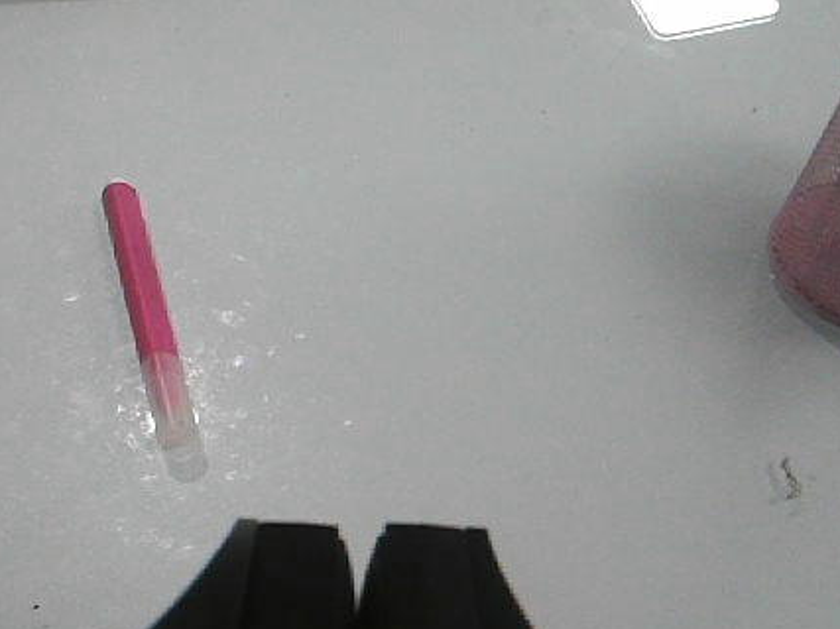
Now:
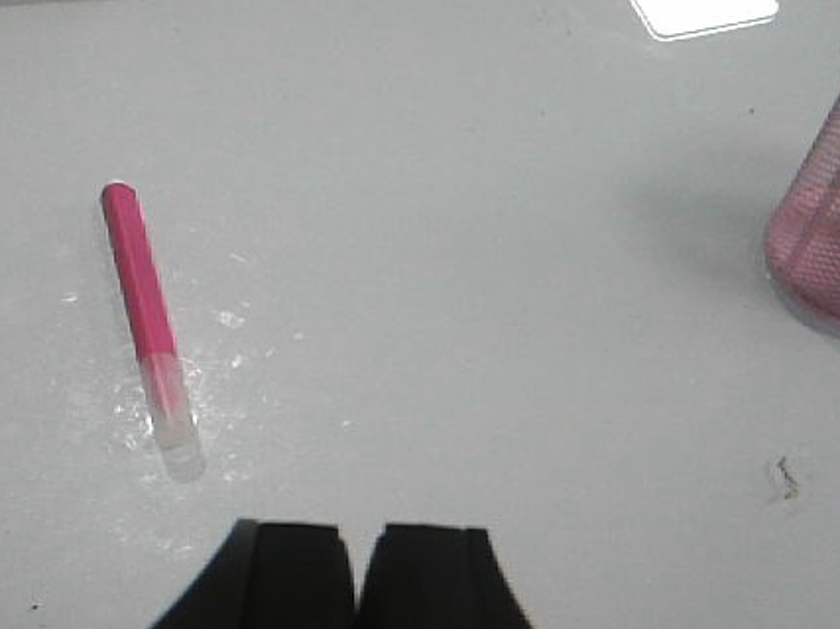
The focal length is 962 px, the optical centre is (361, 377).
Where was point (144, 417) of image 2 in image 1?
[145, 417]
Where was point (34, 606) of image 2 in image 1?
[35, 605]
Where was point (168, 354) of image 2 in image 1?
[169, 354]
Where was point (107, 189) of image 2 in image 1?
[108, 188]
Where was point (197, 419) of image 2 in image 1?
[199, 419]
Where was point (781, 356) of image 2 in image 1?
[784, 356]
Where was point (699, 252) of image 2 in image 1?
[701, 252]
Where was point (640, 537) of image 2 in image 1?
[642, 538]
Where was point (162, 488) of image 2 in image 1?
[163, 488]
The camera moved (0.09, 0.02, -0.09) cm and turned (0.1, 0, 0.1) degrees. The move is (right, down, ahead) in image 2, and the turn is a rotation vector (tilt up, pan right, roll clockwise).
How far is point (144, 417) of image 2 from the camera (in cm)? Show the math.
In image 1: (145, 417)
Lens distortion: small
Without the rotation = (145, 417) rotated by (-0.1, 0, -0.1) degrees = (145, 419)
Disparity in y = 419 - 417 = 2 px, too small to triangulate
Estimated depth: about 37.6 cm
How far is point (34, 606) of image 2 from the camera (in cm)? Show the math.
In image 1: (35, 605)
Lens distortion: small
Without the rotation = (35, 605) rotated by (-0.1, 0, -0.1) degrees = (35, 607)
Disparity in x = 35 - 34 = 1 px, too small to triangulate
Estimated depth: about 34.0 cm
